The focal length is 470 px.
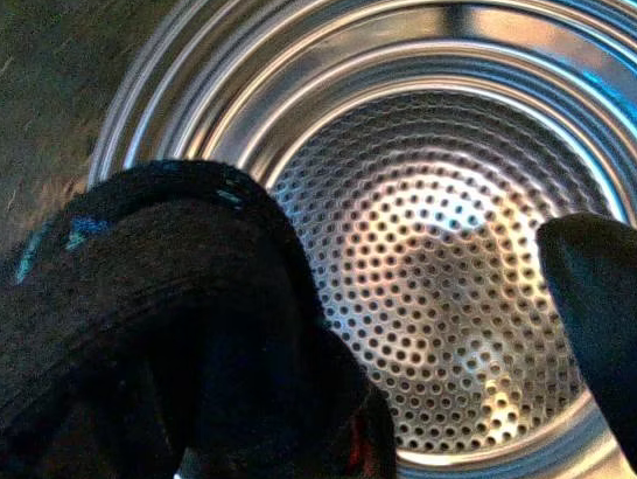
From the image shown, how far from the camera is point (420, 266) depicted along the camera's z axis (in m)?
0.414

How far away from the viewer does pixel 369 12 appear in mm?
386

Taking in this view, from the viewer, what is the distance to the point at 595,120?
355mm

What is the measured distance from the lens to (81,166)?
14.37 inches

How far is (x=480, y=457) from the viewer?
38.2 centimetres

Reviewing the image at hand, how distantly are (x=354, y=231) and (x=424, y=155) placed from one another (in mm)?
93

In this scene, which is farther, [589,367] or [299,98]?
[299,98]

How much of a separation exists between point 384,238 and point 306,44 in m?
0.183

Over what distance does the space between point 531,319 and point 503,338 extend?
2.7 centimetres

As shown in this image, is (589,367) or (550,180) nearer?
(589,367)

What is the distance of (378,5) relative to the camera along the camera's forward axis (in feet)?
1.252

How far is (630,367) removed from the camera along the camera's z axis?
3.14 inches

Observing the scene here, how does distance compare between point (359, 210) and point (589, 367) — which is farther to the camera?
point (359, 210)

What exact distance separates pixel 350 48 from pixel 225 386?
38.6 centimetres

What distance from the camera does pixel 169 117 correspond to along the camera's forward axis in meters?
0.398

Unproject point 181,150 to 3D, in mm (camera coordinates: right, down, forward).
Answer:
(-118, -77, 407)

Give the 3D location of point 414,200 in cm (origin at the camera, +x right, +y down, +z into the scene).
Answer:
(8.6, -3.5, 41.9)

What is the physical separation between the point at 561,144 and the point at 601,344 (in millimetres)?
338

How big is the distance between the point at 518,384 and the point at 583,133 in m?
0.207

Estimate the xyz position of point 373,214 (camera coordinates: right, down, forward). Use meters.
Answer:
(0.051, -0.023, 0.429)

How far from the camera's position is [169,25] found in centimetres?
37.9
